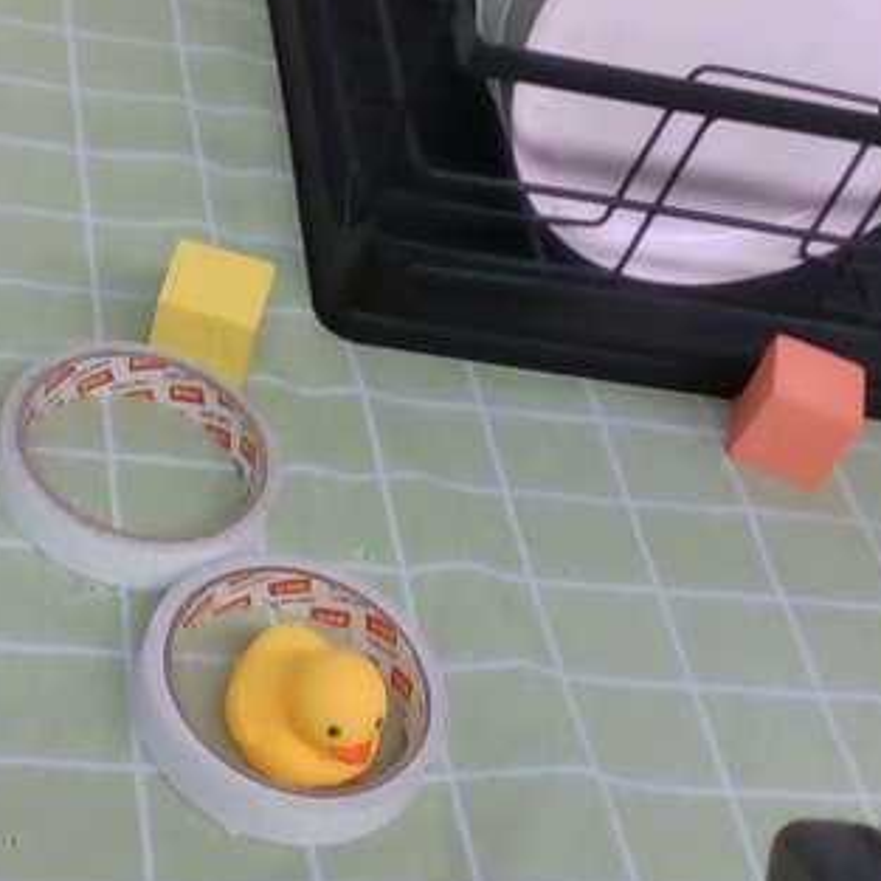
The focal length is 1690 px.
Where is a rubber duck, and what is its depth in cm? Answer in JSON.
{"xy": [308, 702], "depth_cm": 48.1}
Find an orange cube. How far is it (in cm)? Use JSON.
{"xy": [800, 409], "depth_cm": 62.3}
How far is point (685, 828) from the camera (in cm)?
52.3
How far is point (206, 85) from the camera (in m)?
0.722
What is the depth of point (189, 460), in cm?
57.5
